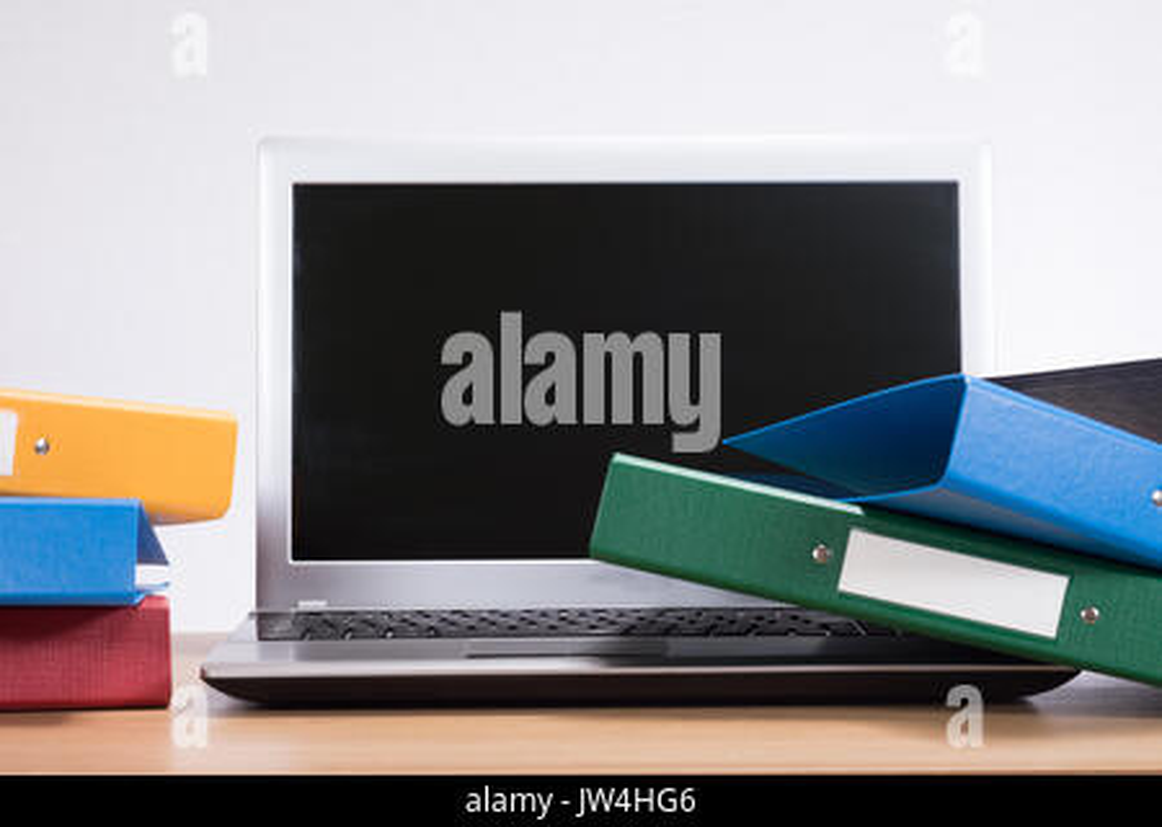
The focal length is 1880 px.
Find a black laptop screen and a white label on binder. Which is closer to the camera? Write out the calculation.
Black laptop screen: at (582, 345), depth ≈ 98.6 cm
White label on binder: at (954, 585), depth ≈ 77.9 cm
Comparison: 77.9 < 98.6
Closer: white label on binder
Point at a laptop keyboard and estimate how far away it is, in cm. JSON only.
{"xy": [564, 624], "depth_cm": 90.7}
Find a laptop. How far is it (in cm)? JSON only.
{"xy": [559, 373], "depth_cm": 98.6}
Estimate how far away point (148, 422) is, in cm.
83.9
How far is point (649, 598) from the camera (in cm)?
98.6
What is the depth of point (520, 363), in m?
0.986
